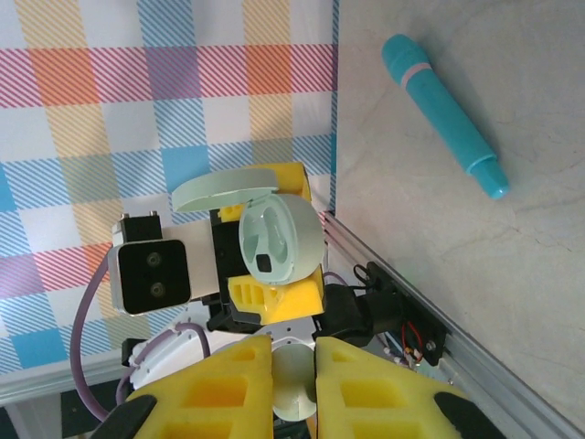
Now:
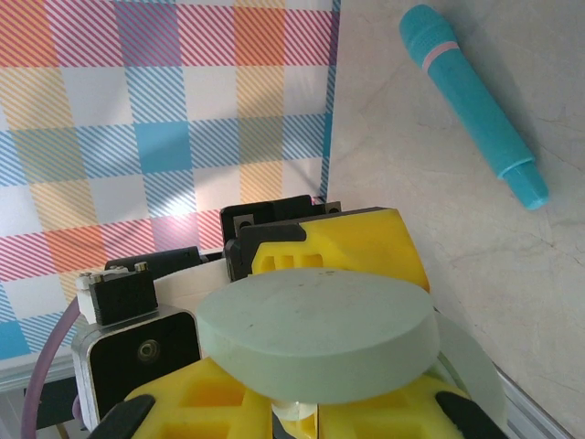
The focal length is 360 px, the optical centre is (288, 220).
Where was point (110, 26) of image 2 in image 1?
[141, 67]
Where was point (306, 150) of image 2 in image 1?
[315, 168]
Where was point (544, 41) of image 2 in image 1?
[494, 58]
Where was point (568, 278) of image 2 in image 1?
[532, 258]
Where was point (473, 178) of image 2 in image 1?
[452, 178]
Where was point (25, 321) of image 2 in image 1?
[64, 328]
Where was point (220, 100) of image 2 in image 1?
[235, 125]
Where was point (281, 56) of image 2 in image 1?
[288, 85]
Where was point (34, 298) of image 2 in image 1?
[72, 307]
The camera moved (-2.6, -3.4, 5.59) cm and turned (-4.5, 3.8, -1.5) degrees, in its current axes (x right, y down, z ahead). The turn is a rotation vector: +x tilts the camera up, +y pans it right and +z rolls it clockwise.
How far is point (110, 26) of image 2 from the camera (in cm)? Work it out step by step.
In image 1: (141, 67)
Lens distortion: small
With the camera's turn undone = (141, 67) rotated by (4.5, -3.8, 1.5) degrees = (111, 23)
Parallax in y = 23 - 26 = -3 px, too small to triangulate
Depth by eye ≈ 52.1 cm
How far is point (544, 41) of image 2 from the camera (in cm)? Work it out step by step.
In image 1: (494, 58)
Lens distortion: small
With the camera's turn undone = (494, 58) rotated by (4.5, -3.8, 1.5) degrees = (475, 35)
Parallax in x = 475 - 544 = -69 px
Pixels from centre = 475 - 288 = 187 px
Depth = (focal length × move right - pixels from centre × move ahead) / parallax = (360 × (-2.6) - 187 × 5.59) / (-69) = (-936 - 1045.33) / (-69) = -1981.33 / (-69) = 28.7 cm
